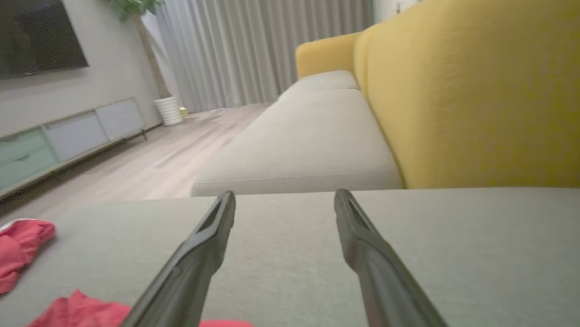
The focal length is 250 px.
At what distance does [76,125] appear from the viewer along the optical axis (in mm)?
2038

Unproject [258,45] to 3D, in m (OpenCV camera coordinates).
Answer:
(-0.456, -1.688, 3.602)

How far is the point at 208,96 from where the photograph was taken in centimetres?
402.3

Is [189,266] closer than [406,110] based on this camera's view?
Yes

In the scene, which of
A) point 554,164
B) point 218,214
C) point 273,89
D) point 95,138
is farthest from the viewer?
point 273,89

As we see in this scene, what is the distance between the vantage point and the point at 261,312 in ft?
0.75

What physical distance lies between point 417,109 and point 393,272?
0.51 m

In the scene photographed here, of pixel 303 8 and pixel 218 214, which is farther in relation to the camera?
pixel 303 8

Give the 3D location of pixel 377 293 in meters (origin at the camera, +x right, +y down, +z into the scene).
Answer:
(0.024, 0.035, 0.065)

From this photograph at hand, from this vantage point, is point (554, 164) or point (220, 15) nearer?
point (554, 164)

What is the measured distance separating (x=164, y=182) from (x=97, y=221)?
1.20 metres

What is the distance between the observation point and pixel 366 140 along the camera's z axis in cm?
70.1

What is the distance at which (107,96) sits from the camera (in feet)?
8.98

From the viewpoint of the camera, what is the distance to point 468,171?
467 mm

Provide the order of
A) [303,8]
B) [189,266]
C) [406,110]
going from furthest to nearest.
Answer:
[303,8]
[406,110]
[189,266]

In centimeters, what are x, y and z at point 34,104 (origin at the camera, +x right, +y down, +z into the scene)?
(-224.7, -52.3, 202.8)

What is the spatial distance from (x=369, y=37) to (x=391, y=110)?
86.5 centimetres

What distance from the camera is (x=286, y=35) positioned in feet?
11.51

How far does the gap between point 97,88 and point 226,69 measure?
175.0 centimetres

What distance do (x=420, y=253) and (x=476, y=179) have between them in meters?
0.30

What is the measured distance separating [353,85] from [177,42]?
126.80 inches

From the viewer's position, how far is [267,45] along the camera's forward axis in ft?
11.75

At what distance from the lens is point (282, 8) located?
132.97 inches
